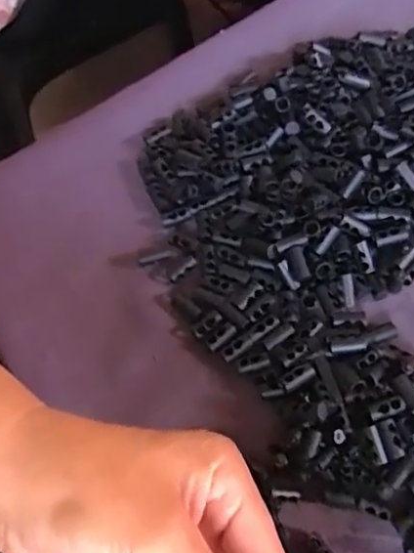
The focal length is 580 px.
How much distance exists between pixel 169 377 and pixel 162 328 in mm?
29

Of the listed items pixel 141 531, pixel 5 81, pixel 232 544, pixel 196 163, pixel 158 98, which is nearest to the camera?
pixel 141 531

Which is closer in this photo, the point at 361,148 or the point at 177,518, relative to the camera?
the point at 177,518

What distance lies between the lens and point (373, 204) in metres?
0.33

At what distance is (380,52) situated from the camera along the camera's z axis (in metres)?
0.38

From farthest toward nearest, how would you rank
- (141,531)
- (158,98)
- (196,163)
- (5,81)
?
(5,81) → (158,98) → (196,163) → (141,531)

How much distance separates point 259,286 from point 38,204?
154mm

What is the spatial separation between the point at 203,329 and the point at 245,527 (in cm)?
12.0

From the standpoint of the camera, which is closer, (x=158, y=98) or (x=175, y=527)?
(x=175, y=527)

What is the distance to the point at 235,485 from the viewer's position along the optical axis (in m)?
0.22

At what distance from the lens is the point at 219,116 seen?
14.52 inches

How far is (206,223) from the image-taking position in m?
0.35

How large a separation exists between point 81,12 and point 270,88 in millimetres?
518

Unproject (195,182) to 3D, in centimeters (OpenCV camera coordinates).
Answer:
(-0.7, -5.8, 35.6)

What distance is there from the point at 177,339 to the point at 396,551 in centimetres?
14.9

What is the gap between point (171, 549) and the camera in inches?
7.56

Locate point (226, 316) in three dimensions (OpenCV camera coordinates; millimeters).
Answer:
(11, 21, 321)

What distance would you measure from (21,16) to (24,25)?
0.053 ft

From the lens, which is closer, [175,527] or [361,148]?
[175,527]

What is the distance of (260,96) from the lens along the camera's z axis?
1.207 feet

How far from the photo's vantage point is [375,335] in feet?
1.00

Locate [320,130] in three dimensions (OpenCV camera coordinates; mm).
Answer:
(69, -89, 350)

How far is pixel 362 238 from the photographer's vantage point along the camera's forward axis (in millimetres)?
321
